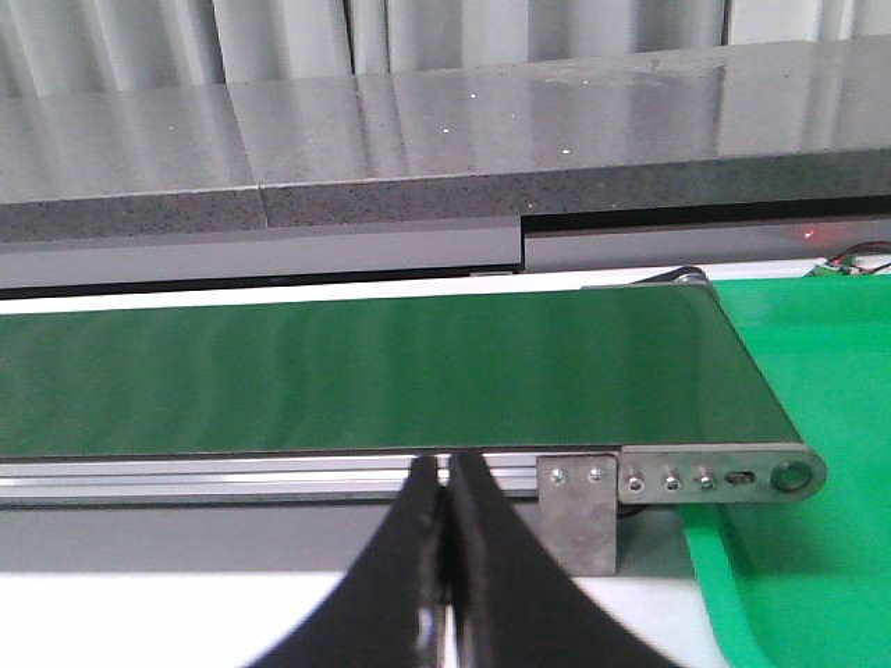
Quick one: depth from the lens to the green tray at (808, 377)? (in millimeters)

434 millimeters or so.

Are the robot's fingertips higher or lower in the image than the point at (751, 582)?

The robot's fingertips are higher in the image.

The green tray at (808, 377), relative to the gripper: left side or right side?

Should be right.

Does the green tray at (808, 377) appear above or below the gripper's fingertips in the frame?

In the frame, the green tray at (808, 377) is above the gripper's fingertips.

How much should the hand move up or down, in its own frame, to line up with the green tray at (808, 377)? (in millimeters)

Move 116 millimeters down.

